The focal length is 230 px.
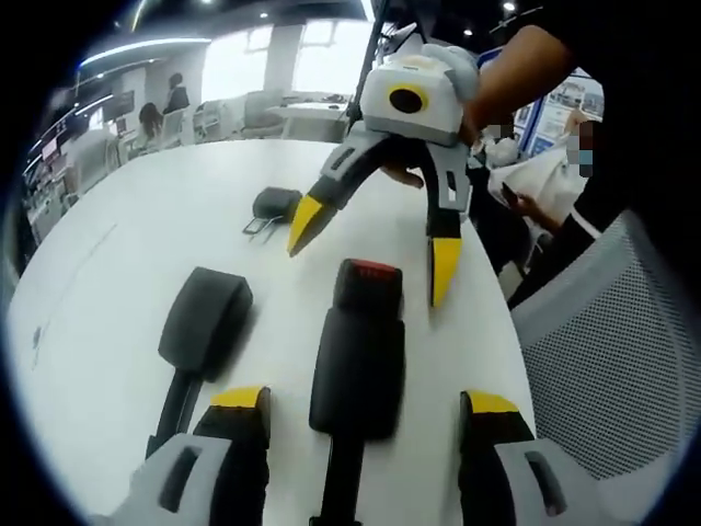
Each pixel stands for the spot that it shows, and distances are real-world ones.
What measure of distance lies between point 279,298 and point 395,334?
9.8 centimetres

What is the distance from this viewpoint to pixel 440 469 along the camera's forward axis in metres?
0.11

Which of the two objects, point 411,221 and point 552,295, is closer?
point 552,295

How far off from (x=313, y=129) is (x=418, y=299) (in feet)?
8.28

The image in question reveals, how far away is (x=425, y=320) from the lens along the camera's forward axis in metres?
0.19

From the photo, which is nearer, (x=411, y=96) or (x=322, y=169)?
(x=411, y=96)

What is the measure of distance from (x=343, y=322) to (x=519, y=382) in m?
0.16

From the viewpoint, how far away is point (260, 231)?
232 millimetres

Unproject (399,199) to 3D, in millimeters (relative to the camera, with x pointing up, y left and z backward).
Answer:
(128, -61, -338)

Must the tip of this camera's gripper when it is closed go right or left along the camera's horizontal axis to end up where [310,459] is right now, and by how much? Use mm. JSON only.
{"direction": "left", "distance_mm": 32}

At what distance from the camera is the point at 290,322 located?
16.7 centimetres

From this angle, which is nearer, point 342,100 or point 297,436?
point 297,436

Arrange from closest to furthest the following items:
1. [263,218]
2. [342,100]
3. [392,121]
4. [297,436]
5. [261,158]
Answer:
[297,436], [392,121], [263,218], [261,158], [342,100]

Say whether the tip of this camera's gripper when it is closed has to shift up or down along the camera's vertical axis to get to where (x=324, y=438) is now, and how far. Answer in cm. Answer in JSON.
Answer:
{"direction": "down", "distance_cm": 3.4}

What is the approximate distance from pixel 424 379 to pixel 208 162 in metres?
0.56

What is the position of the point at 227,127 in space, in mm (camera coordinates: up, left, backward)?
(2883, 2452, -3069)

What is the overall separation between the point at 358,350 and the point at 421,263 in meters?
0.14

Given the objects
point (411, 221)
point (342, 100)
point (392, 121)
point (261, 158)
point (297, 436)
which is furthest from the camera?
point (342, 100)

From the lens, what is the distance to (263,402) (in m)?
0.09

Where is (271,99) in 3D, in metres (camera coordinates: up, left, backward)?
(3.305, 1.589, -2.973)

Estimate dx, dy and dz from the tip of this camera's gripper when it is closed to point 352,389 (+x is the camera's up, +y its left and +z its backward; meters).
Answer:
(0.002, 0.007, 0.001)

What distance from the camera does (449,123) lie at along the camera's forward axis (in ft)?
0.43

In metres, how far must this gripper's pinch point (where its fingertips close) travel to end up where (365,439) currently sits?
0.04

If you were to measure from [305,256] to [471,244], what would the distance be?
0.22 m

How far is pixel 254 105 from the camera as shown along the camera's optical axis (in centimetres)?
293.4

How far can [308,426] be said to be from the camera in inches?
4.67

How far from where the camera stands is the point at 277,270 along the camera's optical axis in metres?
0.20
